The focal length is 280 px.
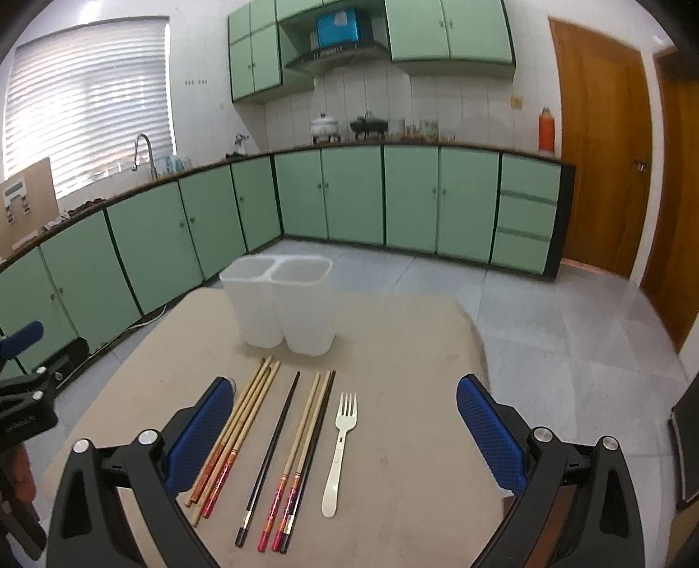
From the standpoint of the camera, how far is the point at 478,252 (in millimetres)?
1576

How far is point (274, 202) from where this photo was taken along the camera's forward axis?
83.61 inches

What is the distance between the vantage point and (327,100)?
2.050 m

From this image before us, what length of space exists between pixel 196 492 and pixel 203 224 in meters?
1.658

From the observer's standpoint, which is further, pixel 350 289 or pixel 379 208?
pixel 379 208

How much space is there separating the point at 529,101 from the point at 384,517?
7.444ft

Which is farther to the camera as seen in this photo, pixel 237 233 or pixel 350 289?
pixel 237 233

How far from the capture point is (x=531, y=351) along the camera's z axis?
3.182 feet

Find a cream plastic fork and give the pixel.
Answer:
(341, 447)

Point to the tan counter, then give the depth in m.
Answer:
(413,352), 0.366 m

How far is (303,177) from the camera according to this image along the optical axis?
1940 mm

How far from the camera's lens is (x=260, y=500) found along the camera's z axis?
0.627ft

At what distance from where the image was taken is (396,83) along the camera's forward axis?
1734 mm

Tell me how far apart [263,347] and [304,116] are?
2.495 m

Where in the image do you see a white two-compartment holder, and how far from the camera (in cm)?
(280, 302), 33.2 cm

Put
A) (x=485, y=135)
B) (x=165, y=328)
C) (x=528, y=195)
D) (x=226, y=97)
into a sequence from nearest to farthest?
(x=165, y=328)
(x=528, y=195)
(x=485, y=135)
(x=226, y=97)

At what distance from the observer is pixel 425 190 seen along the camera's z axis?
5.144 feet

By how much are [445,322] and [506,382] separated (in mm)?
678

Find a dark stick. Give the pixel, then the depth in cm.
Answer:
(309, 461), 23.3 cm

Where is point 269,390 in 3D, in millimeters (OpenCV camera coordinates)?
(-100, 134, 321)

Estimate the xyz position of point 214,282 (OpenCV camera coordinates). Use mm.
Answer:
(-887, -15, 1679)
